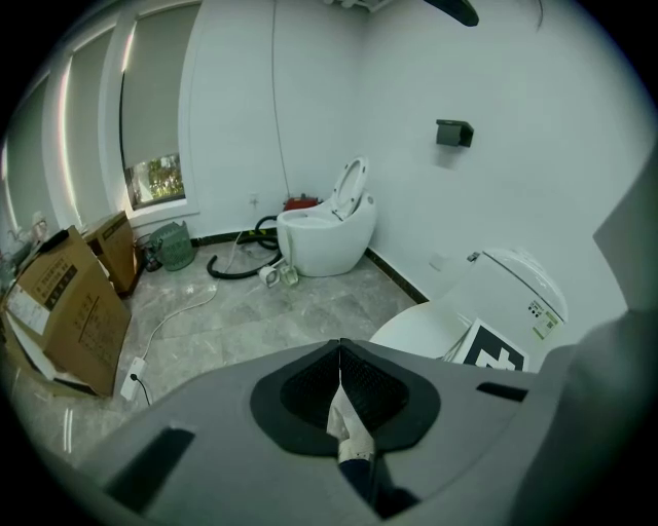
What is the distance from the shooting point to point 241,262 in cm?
115.1

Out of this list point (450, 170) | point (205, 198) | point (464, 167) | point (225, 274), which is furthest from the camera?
point (205, 198)

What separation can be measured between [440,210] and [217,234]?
181.8cm

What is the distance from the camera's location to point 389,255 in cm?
121.6

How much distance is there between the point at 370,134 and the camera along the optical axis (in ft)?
3.44

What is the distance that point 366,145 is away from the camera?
3.700 ft

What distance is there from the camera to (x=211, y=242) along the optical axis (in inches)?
50.69

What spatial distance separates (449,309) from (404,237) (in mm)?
746

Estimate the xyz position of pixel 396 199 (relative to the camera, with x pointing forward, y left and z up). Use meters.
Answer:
(1.027, -0.446, 0.460)

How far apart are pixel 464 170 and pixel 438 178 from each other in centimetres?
15.6

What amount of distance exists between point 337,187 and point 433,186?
2.117ft

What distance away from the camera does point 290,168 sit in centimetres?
127.2

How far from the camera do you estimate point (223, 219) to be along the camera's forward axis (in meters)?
1.26

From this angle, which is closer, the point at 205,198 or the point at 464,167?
the point at 464,167

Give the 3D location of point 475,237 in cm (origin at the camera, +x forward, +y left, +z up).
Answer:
(62.7, -72.3, 13.2)

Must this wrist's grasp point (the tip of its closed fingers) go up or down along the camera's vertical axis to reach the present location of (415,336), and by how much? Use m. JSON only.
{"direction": "down", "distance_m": 0.125}

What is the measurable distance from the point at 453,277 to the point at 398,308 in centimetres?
39.9

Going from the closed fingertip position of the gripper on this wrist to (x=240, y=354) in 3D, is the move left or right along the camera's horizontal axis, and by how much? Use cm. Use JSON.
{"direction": "left", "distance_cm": 45.2}

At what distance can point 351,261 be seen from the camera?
111.1cm

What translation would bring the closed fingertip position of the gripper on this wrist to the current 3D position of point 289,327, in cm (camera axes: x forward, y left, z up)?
(66.6, 24.7, -28.8)

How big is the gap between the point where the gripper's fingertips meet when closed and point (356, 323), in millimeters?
805

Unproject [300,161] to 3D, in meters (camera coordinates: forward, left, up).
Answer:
(1.266, 0.310, 0.942)

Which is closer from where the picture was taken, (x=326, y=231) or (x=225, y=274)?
(x=326, y=231)

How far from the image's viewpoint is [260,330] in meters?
0.73

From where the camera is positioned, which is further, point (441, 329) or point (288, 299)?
point (288, 299)

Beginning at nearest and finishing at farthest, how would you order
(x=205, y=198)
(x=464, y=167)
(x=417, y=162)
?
(x=464, y=167)
(x=417, y=162)
(x=205, y=198)

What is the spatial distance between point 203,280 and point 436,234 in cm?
159.0
